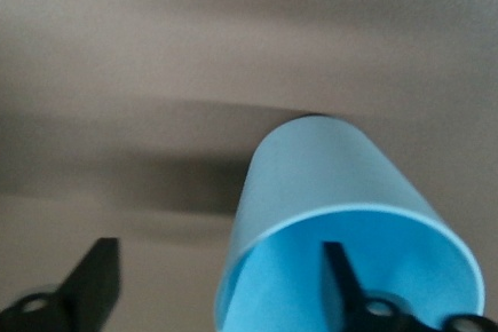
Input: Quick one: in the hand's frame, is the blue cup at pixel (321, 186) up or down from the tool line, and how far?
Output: Up 4.3 centimetres
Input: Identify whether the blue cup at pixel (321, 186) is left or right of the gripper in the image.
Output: Right
